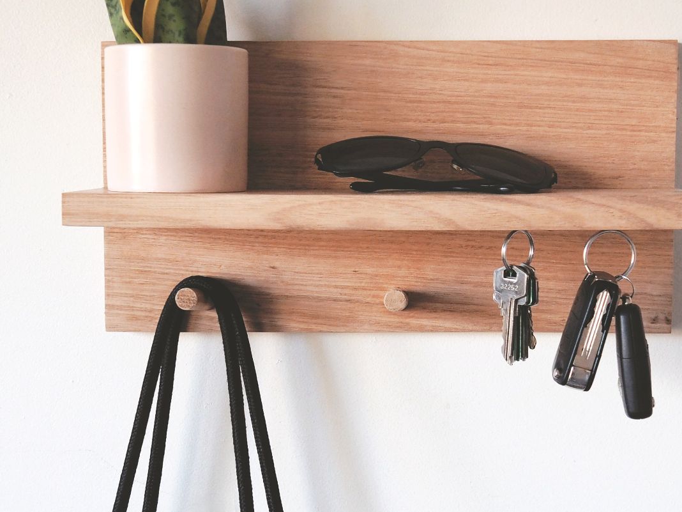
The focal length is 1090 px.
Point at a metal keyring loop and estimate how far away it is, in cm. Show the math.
Location: (603, 233)
Endpoints: (583, 248), (635, 254)
Size in pixels = √((635 - 583)² + (254 - 248)²) = 52 px
Actual size ≈ 3.1 cm
Depth = focal length · actual size / size in pixels = 1090 · 3.1 / 52 = 65.0 cm
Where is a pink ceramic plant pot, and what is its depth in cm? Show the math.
Location: (175, 117)
Endpoints: (152, 44), (198, 191)
Size in pixels = √((198 - 152)² + (191 - 44)²) = 154 px
Actual size ≈ 8.6 cm
Depth = focal length · actual size / size in pixels = 1090 · 8.6 / 154 = 60.9 cm
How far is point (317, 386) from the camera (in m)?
0.695
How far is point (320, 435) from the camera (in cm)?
69.8
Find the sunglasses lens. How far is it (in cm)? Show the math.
Location: (369, 154)
Endpoints: (320, 158), (419, 150)
Size in pixels = √((419 - 320)² + (158 - 150)²) = 99 px
Actual size ≈ 5.7 cm
Depth = focal length · actual size / size in pixels = 1090 · 5.7 / 99 = 62.8 cm
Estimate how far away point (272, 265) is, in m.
0.678
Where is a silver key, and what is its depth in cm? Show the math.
Location: (510, 304)
Endpoints: (509, 363), (512, 265)
Size in pixels = √((512 - 509)² + (363 - 265)²) = 98 px
Actual size ≈ 5.5 cm
Depth = focal length · actual size / size in pixels = 1090 · 5.5 / 98 = 61.2 cm
